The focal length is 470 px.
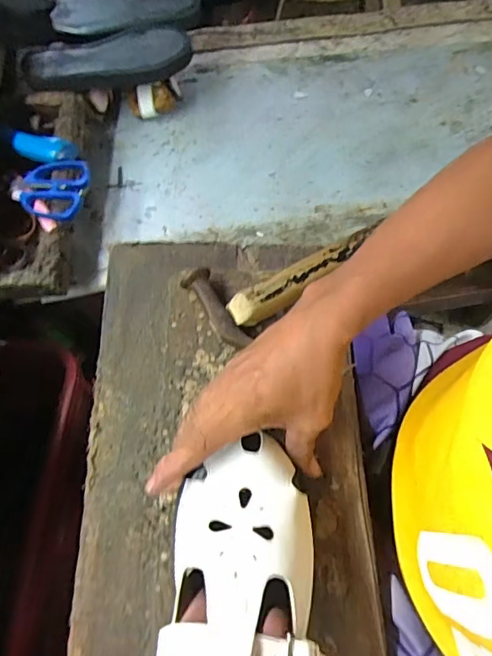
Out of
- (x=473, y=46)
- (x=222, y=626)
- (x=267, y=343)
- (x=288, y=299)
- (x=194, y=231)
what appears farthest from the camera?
(x=473, y=46)

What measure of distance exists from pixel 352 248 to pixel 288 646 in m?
0.338

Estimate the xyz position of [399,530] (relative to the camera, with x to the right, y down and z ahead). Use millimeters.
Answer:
(125, 164, 393)

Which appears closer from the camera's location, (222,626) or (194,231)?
(222,626)

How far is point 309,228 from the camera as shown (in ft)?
2.197

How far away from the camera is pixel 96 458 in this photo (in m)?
0.424

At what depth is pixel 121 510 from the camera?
1.344 ft

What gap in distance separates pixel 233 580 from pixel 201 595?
0.072 ft

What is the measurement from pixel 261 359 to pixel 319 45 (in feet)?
2.353

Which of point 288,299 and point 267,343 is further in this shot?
point 288,299

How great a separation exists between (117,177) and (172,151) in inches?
3.69

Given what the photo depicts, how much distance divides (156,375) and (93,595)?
7.12 inches

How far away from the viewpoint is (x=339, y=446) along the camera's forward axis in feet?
1.434

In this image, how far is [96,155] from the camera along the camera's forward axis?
27.42 inches

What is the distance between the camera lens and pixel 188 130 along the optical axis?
738 millimetres

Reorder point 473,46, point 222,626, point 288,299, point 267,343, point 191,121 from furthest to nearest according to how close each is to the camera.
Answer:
point 473,46 > point 191,121 > point 288,299 > point 267,343 > point 222,626

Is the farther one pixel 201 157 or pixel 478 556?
pixel 201 157

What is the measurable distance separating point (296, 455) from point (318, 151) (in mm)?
511

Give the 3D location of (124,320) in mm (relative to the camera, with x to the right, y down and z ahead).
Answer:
(-120, -8, 474)

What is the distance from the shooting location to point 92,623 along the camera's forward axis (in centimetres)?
37.9

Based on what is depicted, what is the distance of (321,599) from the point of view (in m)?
0.395

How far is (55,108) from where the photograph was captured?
2.116ft

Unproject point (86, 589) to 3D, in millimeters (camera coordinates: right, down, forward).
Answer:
(-125, 205, 388)
